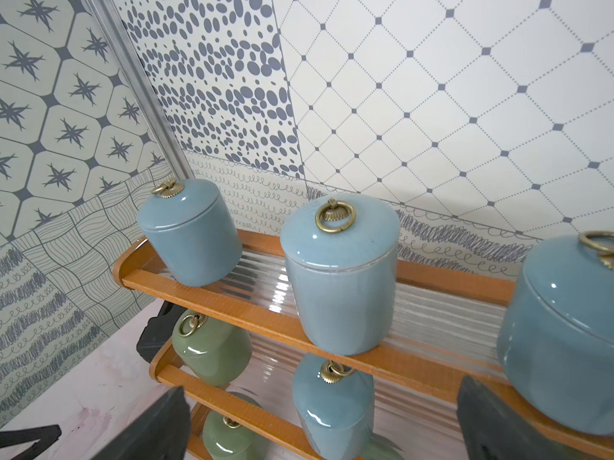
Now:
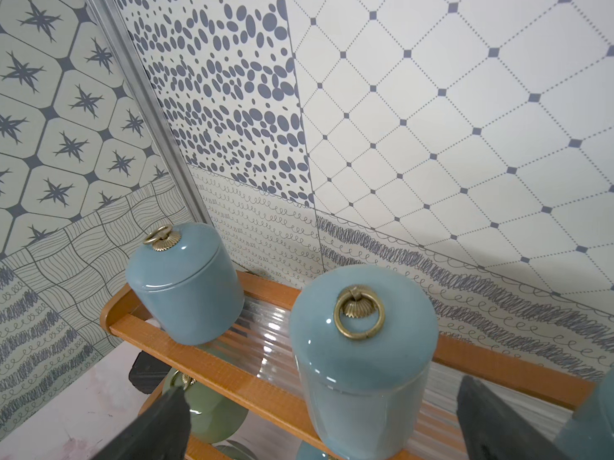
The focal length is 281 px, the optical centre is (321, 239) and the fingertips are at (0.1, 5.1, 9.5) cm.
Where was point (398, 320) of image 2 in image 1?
[366, 218]
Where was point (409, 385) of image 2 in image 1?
[377, 265]
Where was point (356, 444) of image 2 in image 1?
[340, 337]
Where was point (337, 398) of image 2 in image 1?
[318, 282]
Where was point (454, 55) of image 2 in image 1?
[418, 18]
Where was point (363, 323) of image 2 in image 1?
[339, 222]
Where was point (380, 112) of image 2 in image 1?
[358, 78]
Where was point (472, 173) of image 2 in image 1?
[441, 126]
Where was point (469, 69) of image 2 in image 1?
[431, 30]
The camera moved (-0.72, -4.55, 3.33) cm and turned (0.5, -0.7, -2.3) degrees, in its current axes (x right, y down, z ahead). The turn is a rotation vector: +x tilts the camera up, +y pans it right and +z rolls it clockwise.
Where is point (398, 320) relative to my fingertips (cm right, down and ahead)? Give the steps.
Match in image 1: (366, 218)
Lens distortion: small, but non-square pixels can throw off triangulation
Estimated depth ≈ 14.0 cm
Right of the camera ≈ 3.9 cm
Down from the camera ≈ 3.8 cm
Offset = (right, down, depth) - fingertips = (3.9, 3.8, 14.0) - (0.1, 5.1, 9.5) = (3.8, -1.3, 4.5) cm
Is that point where the fingertips would close? no
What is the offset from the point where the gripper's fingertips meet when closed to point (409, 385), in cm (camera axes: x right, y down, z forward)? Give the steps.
Match in image 1: (377, 265)
Lens distortion: small
Corrected for the turn = (377, 265) rotated by (-0.5, 0.7, 2.3) degrees = (379, 270)
Parallax in y = 270 - 385 = -115 px
Pixels from centre = 270 - 239 = 31 px
Depth = (focal length · move down - pixels from centre · move ahead) / parallax = (281 · (-4.55) - 31 · 3.33) / (-115) = (-1278.55 - 103.23) / (-115) = -1381.78 / (-115) = 12.0 cm
Right of the camera ≈ 3.8 cm
Down from the camera ≈ 5.8 cm
Offset = (right, down, depth) - fingertips = (3.8, 5.8, 12.0) - (0.1, 5.1, 9.5) = (3.7, 0.7, 2.5) cm
Is that point where the fingertips would close? no
